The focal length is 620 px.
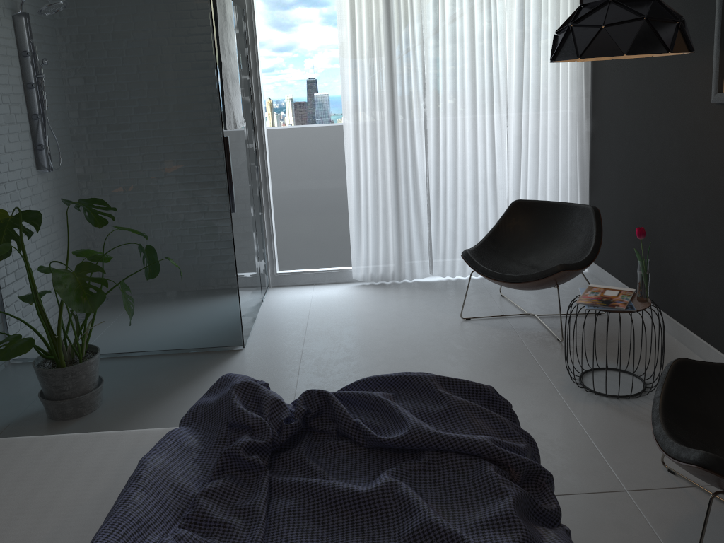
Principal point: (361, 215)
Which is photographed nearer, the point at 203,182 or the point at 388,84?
the point at 203,182

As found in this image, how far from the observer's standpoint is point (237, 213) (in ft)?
12.5

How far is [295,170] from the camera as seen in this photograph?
4819 mm

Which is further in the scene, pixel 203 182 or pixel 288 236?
pixel 288 236

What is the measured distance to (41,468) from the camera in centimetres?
187

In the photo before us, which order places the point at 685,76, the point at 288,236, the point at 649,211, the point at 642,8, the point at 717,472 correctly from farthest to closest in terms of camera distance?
the point at 288,236
the point at 649,211
the point at 685,76
the point at 642,8
the point at 717,472

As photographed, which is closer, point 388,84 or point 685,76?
point 685,76

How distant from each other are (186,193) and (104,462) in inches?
75.5

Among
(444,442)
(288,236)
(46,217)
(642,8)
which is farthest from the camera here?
(288,236)

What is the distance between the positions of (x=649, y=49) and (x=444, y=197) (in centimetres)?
237

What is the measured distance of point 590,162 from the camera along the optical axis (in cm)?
473

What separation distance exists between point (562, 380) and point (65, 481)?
7.56 feet

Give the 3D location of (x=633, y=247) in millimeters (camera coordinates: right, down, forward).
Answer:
(1768, 209, 4073)

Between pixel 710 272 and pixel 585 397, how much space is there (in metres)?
0.95

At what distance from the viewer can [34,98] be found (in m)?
3.45

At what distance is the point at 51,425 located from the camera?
118 inches

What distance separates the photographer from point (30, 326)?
298 centimetres

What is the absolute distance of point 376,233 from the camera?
4774 millimetres

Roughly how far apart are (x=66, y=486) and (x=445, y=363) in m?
2.09

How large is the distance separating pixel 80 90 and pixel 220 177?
0.89 metres

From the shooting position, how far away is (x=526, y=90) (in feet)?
15.1

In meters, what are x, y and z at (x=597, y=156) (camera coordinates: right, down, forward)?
(1.73, -0.43, 4.57)

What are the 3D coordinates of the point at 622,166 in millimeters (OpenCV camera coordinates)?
(1737, -328, 4163)
